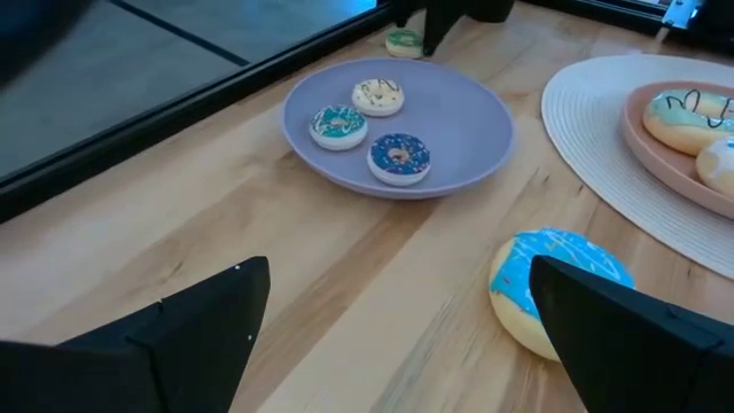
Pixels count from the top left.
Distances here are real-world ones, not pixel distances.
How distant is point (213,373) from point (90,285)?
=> Roughly 7.8 in in a straight line.
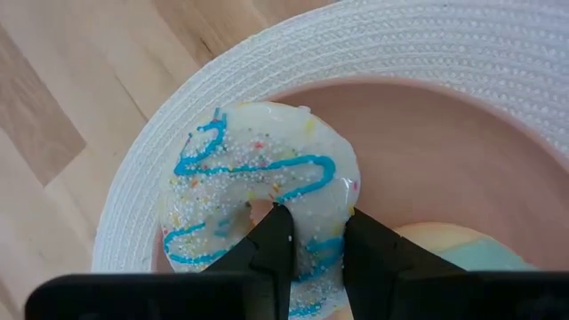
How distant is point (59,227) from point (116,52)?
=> Roughly 4.8 in in a straight line.
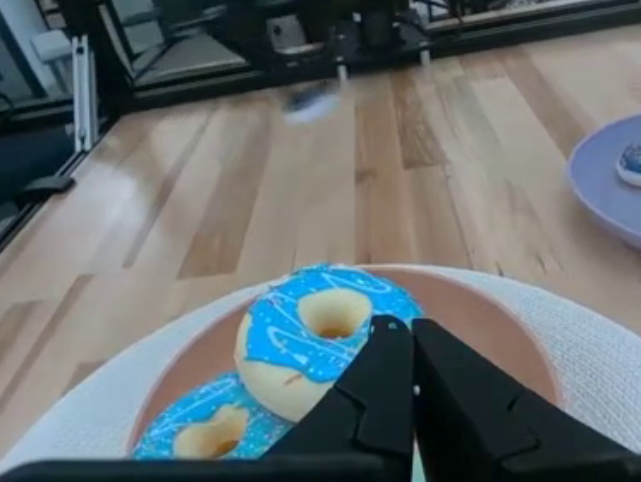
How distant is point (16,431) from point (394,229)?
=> Roughly 10.8 in in a straight line.
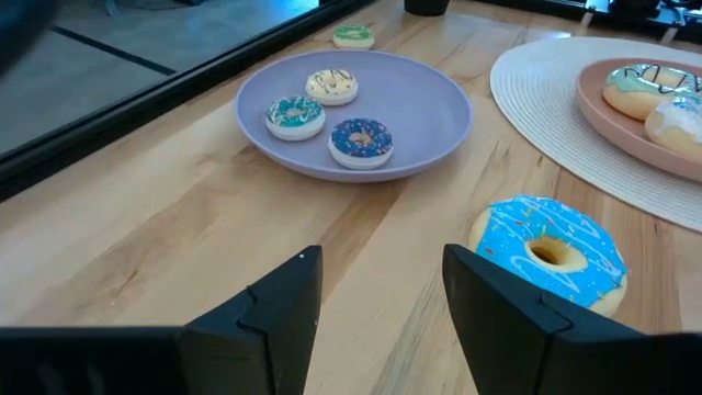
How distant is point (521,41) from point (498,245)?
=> Roughly 14.8 in in a straight line.
